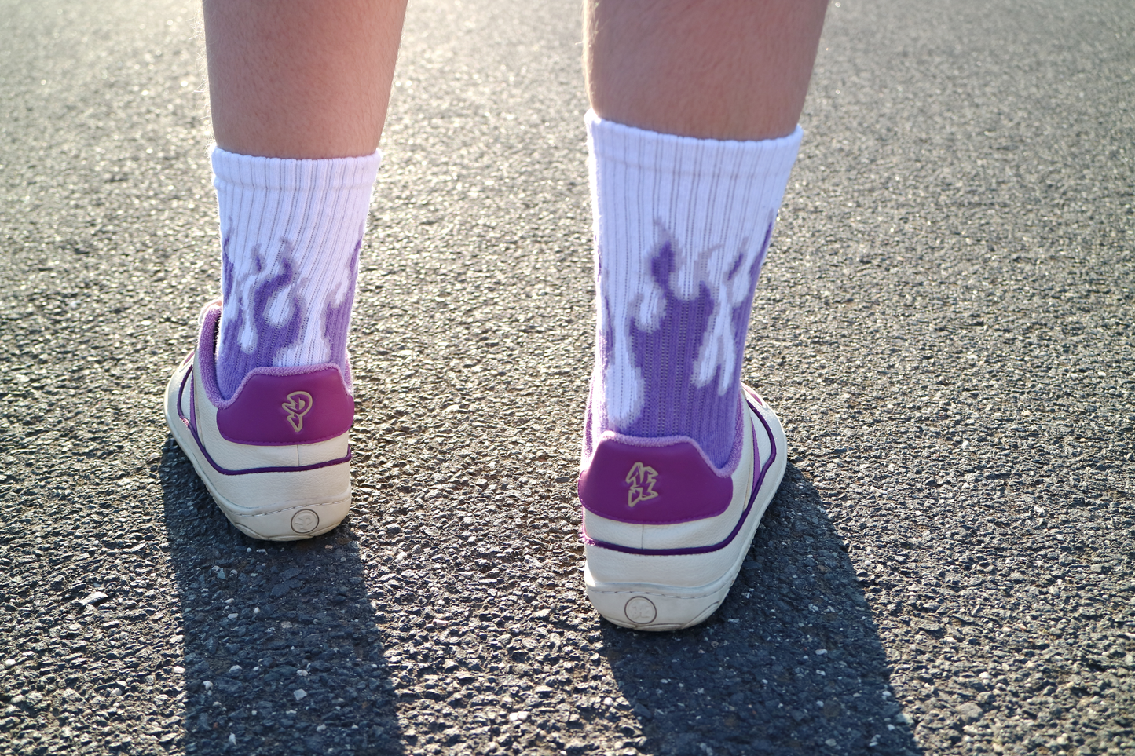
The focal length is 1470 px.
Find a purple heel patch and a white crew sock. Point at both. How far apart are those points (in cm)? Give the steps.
Purple heel patch: pixel (653, 483), depth: about 66.2 cm
White crew sock: pixel (678, 276), depth: about 64.0 cm
Offset across the image: about 9.2 cm
Depth offset = 66.2 - 64.0 = 2.2 cm
Distance = sqrt(offset across the image^2 + depth offset^2) = sqrt(9.2^2 + 2.2^2) = 9.5 cm
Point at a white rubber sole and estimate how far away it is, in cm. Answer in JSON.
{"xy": [679, 569], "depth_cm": 67.3}
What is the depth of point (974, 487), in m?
0.787
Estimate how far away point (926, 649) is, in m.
0.680
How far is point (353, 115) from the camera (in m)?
0.692
